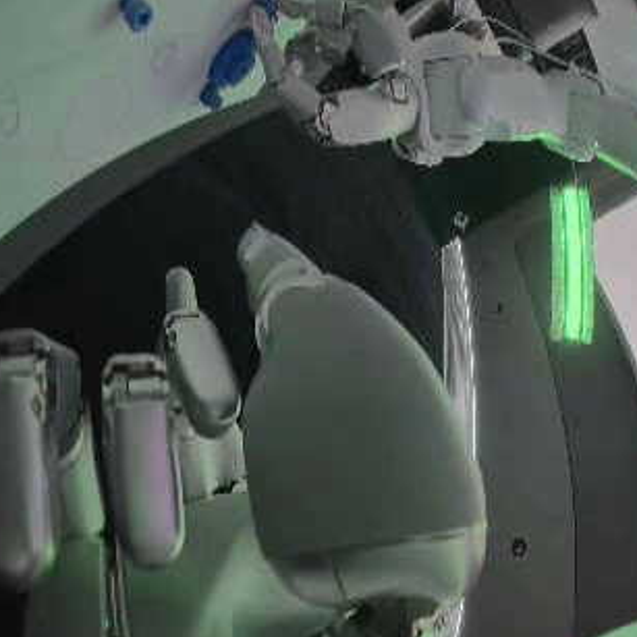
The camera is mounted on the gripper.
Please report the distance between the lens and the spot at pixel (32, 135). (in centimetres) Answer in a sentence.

The spot at pixel (32, 135) is at a depth of 8.9 centimetres.

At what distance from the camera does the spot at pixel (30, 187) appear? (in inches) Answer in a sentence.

The range from the camera to the spot at pixel (30, 187) is 4.4 inches.

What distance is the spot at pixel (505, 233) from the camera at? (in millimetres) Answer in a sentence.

Along the camera's viewing axis, the spot at pixel (505, 233) is 2591 millimetres out.

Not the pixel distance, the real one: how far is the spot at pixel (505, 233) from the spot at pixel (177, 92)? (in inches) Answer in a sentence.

The direct distance between the spot at pixel (505, 233) and the spot at pixel (177, 92) works out to 126.7 inches.

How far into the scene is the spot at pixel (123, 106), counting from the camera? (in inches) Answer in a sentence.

The spot at pixel (123, 106) is at a depth of 6.0 inches.

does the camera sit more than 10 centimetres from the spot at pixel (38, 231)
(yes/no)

Yes.

